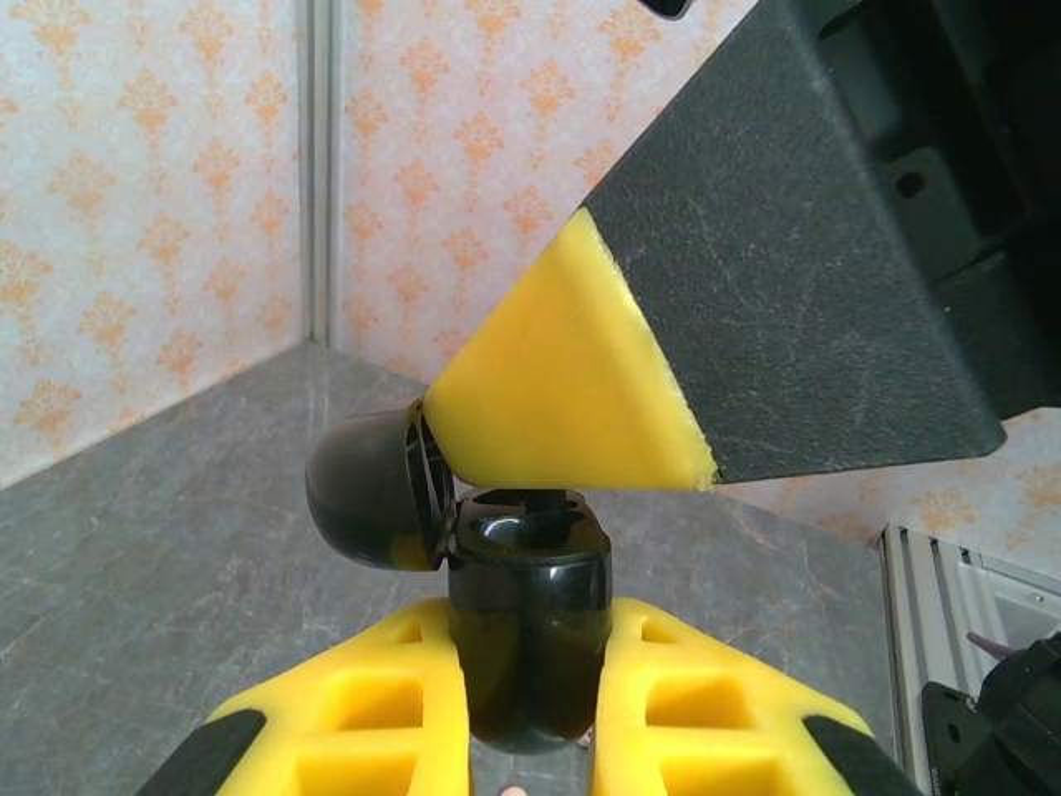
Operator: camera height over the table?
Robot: 15.4 inches
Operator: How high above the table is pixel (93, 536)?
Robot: 0.0 inches
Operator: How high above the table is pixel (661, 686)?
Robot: 13.2 inches
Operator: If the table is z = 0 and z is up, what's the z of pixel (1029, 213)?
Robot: 15.0 inches
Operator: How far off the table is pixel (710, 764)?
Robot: 13.4 inches
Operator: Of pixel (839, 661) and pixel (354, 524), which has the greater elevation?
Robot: Pixel (354, 524)
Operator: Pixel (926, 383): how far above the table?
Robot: 14.4 inches
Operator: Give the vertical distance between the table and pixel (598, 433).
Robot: 13.8 inches
